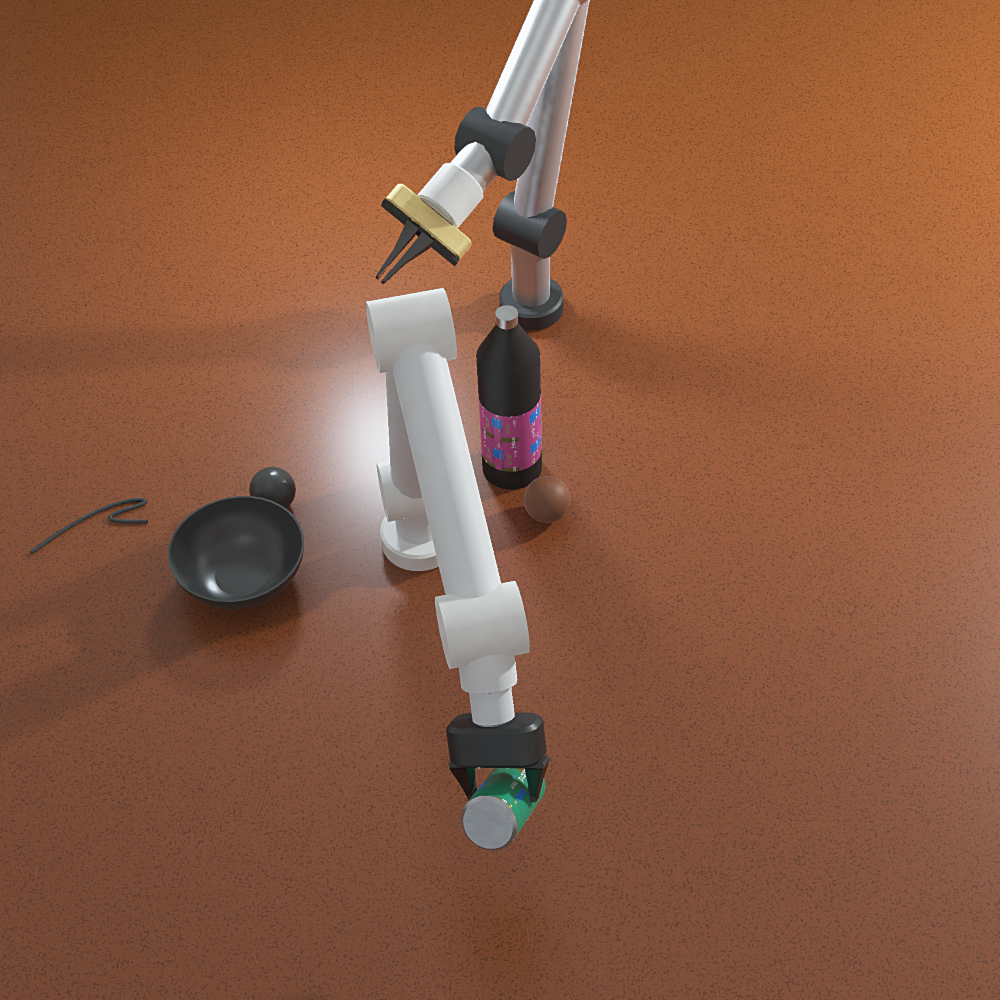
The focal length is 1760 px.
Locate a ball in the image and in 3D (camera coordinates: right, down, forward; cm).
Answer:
(547, 499), at (6.7, -0.1, 247.3)

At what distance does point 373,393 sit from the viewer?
2.700 m

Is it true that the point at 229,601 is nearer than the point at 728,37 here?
Yes

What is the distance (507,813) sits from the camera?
1.949 metres

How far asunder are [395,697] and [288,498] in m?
0.360

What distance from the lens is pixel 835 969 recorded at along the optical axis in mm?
2065

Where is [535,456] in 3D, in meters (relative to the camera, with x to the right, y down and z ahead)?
(0.051, -0.063, 2.535)

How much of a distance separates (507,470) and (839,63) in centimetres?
118.2

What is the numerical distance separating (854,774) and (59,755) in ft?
3.364

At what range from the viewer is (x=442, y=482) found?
6.451 ft

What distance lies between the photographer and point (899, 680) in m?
2.328

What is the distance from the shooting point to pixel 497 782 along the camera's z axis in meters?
1.990

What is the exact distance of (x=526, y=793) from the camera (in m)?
1.999

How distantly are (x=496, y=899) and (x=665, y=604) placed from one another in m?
0.501

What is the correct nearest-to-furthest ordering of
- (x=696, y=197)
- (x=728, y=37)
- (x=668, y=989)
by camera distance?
(x=668, y=989) → (x=696, y=197) → (x=728, y=37)

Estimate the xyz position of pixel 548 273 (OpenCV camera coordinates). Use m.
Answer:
(0.075, -0.352, 2.734)

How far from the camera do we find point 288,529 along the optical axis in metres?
2.478

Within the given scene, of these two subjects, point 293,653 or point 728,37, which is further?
point 728,37
